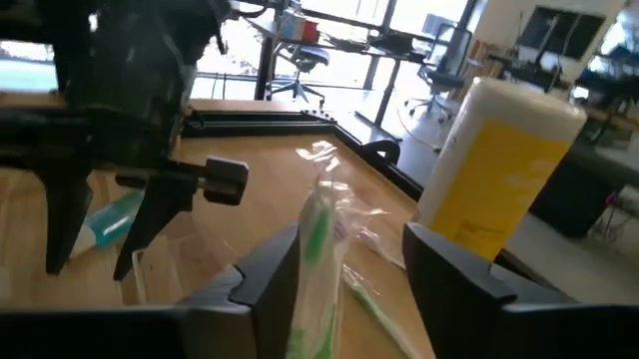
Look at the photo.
Q1. Tell me how far into the scene point column 168, row 264 sits, measured from the camera. Tell me briefly.
A1. Close to 29.7 cm.

Q2. Which is further into the scene, point column 116, row 326 or point column 132, row 24? Tell me briefly.
A2. Point column 132, row 24 is deeper.

Q3. Tell me the distance between the camera and point column 238, row 81. Tell me briefly.
A3. I'd say 312.9 cm.

Q4. Report the depth value at point column 142, row 42. Tell me briefly.
A4. 20.0 cm.

